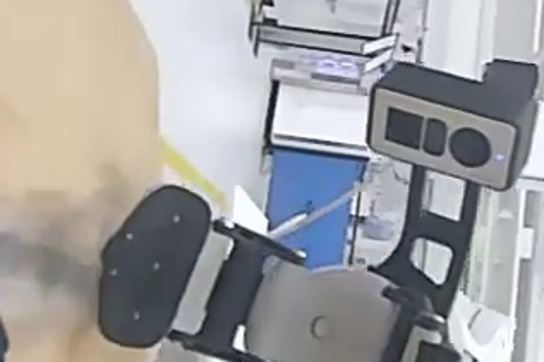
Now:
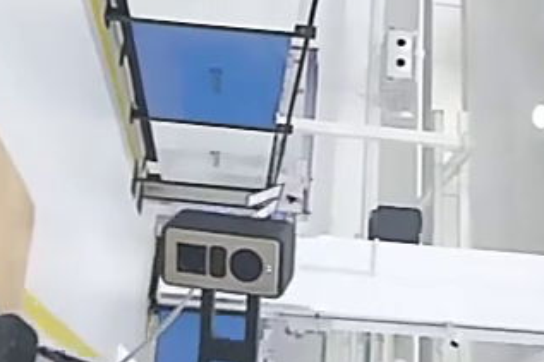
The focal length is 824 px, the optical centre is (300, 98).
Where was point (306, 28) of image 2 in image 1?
out of view
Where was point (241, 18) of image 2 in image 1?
out of view
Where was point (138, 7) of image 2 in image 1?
out of view
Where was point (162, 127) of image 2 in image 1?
out of view
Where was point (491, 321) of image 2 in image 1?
out of view
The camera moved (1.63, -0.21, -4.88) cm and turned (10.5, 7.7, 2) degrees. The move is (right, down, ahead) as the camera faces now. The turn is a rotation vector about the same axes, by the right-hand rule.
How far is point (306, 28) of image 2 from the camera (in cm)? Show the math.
In image 1: out of view, so can't triangulate
Depth by eye ≈ 449.4 cm
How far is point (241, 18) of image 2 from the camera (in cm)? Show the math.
In image 1: out of view, so can't triangulate
Depth by eye ≈ 449.0 cm
